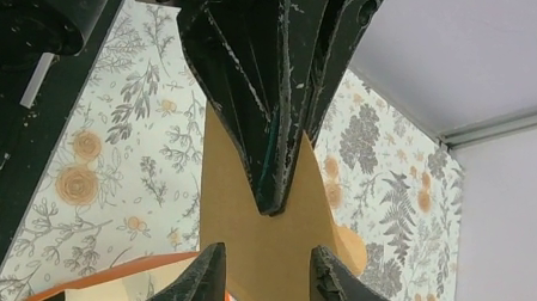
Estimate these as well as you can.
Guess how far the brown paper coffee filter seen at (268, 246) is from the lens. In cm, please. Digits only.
19.5

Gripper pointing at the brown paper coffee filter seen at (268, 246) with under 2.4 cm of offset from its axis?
no

